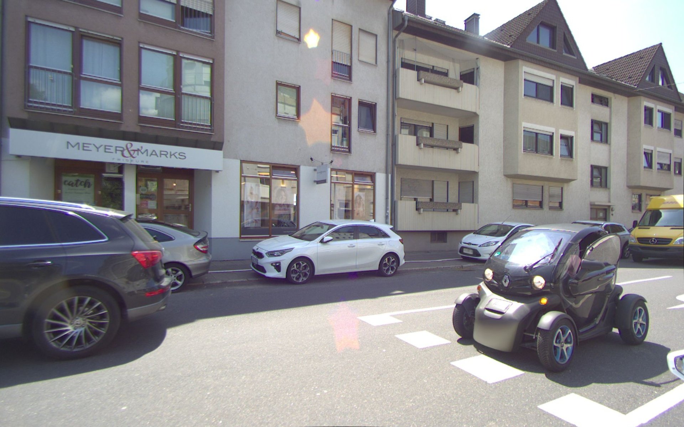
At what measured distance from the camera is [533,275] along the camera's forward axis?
3938mm

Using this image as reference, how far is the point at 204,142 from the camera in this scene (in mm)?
10753

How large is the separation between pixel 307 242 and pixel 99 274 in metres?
5.03

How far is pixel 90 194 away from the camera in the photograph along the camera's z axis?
1078 centimetres

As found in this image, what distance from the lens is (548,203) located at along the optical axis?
20198mm

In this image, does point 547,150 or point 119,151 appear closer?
point 119,151

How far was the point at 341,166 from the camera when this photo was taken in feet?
46.0

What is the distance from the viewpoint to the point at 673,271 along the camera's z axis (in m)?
10.4

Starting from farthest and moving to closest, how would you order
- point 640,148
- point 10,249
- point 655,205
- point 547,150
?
point 640,148 → point 547,150 → point 655,205 → point 10,249

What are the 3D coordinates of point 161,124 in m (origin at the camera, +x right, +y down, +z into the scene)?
(-5.29, -2.56, 10.14)

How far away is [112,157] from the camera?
946 cm

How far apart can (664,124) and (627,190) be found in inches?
234

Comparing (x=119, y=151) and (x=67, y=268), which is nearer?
(x=67, y=268)

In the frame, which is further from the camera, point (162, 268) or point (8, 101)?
point (8, 101)

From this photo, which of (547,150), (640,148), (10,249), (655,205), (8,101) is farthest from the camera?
(640,148)

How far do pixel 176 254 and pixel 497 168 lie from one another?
57.3ft

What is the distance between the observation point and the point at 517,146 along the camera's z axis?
59.0 feet

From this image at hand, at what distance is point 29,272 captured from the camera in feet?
11.4

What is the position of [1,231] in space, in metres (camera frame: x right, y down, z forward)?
(-3.76, 0.16, 3.84)

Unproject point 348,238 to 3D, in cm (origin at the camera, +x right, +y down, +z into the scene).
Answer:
(10, 57, 916)

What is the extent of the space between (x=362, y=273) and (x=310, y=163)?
5.22 m

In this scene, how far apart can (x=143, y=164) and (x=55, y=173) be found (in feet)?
9.51

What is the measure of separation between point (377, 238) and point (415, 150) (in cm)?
723
